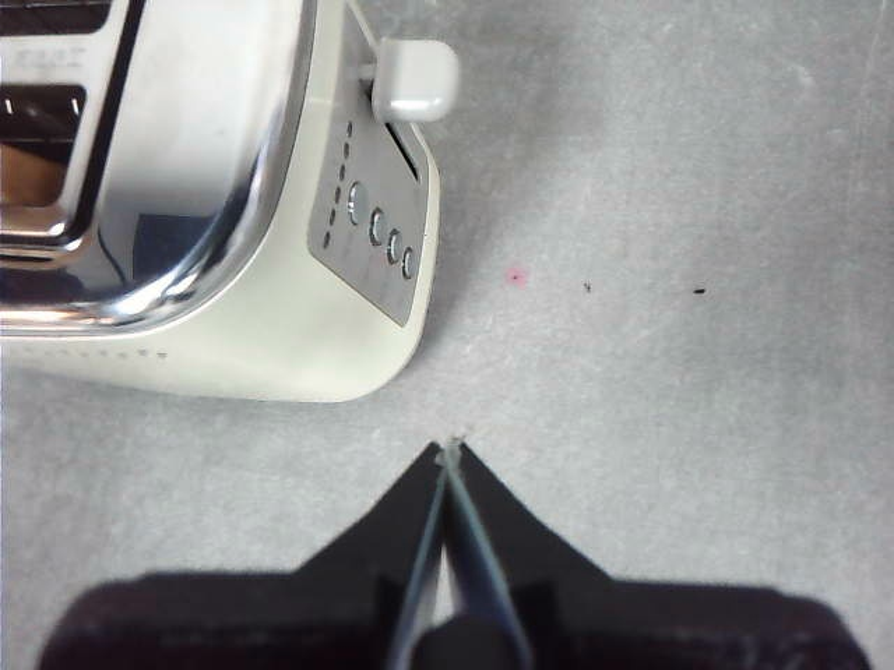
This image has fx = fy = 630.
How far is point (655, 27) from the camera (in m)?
0.345
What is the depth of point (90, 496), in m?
0.356
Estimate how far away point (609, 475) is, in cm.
30.1
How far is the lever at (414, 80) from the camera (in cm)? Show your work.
Physical size ~ 2.9 cm
Edges: (373, 80), (458, 80)
Size in pixels = 458 - 373 = 85 px
Depth = focal length * physical size / size in pixels = 630 * 2.9 / 85 = 21.5 cm
